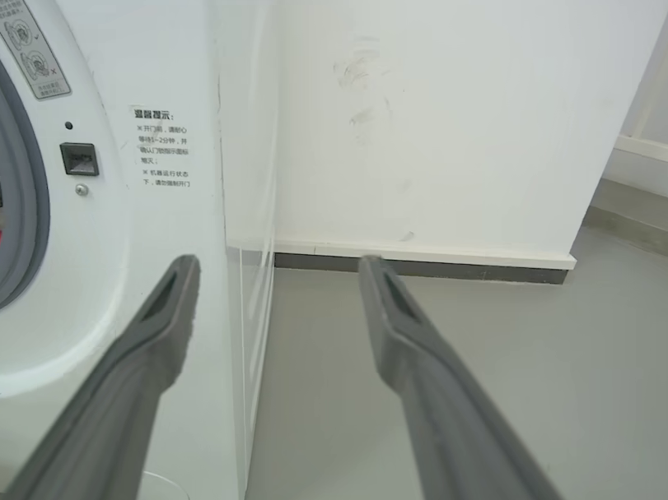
Prompt: Give me the range from the camera to the point at (171,461).
Response: 40.4 cm

Prompt: Estimate the distance between the camera and the point at (547,72).
Response: 78.7 cm

Prompt: Say the depth of the point at (408,488).
Response: 57.7 cm

Prompt: distance camera the point at (642,352)
Response: 87.3 cm

